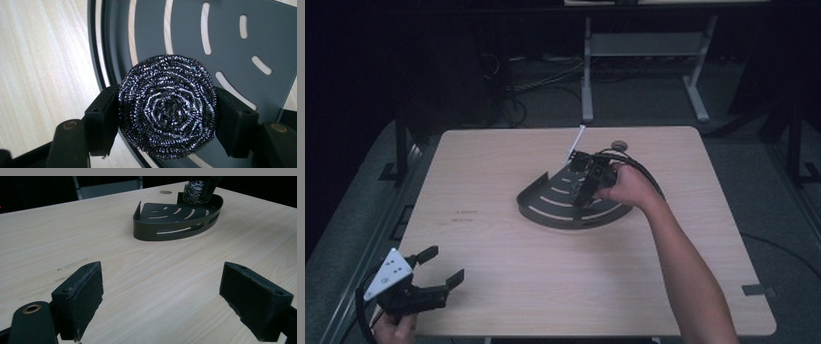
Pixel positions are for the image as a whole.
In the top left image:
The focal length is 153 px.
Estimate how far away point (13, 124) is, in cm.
18.7
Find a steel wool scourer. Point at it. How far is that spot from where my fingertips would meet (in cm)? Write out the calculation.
Where the fingertips would meet: pixel (160, 92), depth ≈ 11.2 cm
Steel wool scourer: pixel (167, 111), depth ≈ 6.6 cm
Forward = object depth - fingertip depth = 6.6 - 11.2 = -4.6 cm
Right of the fingertips ≈ 0.0 cm
Down from the fingertips ≈ 0.5 cm
Straight-line distance = √(forward² + right² + down²) = √((-4.6)² + 0.0² + 0.5²) = 4.6 cm
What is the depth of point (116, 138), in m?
0.18
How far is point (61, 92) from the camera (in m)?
0.18
